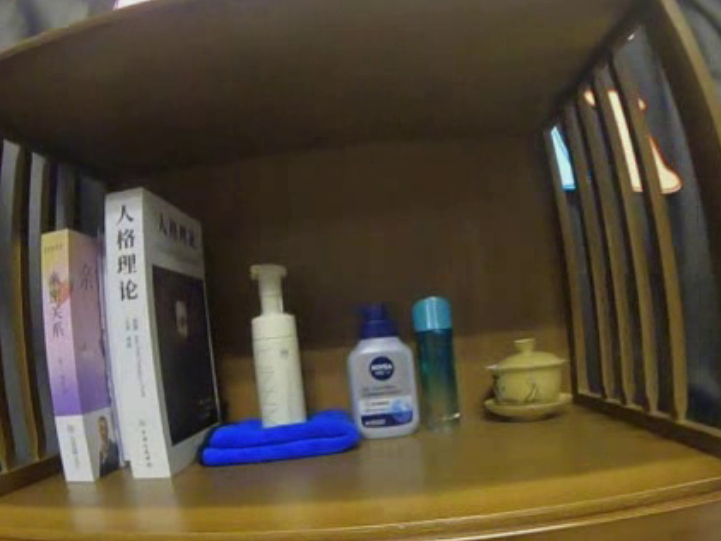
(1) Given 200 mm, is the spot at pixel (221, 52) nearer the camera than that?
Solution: No
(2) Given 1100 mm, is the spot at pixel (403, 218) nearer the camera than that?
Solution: Yes
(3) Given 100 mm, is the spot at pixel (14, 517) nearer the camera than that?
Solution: No
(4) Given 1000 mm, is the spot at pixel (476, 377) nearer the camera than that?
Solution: Yes
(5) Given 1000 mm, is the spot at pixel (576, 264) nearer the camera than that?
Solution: Yes
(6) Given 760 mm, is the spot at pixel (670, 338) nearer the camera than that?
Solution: Yes
